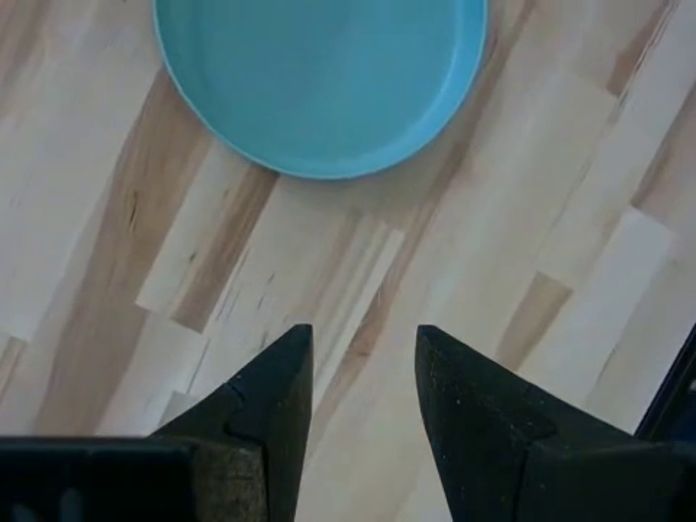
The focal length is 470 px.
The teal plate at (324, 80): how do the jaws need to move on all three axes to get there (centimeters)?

Left by 1 centimetre, up by 6 centimetres, forward by 21 centimetres

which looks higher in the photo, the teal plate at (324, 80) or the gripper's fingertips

The teal plate at (324, 80)

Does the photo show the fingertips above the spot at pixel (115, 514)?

Yes

